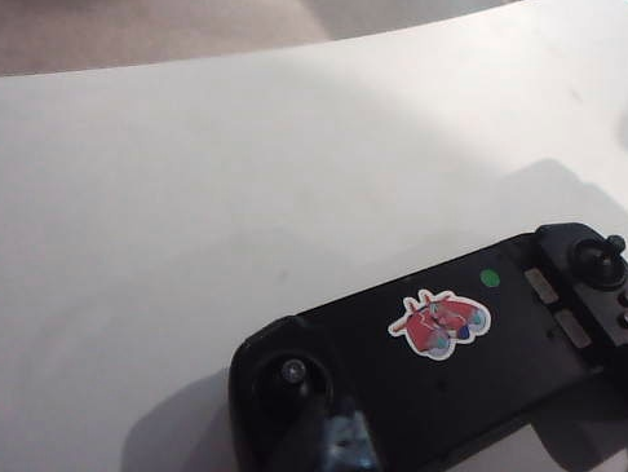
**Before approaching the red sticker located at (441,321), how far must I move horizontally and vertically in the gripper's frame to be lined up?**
3.3 centimeters to the right, then 11.1 centimeters down

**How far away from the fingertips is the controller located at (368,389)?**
15.3 centimeters

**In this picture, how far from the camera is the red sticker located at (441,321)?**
27.6 centimeters

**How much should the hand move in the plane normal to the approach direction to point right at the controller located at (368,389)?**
0.1 centimeters to the right, then 11.1 centimeters down

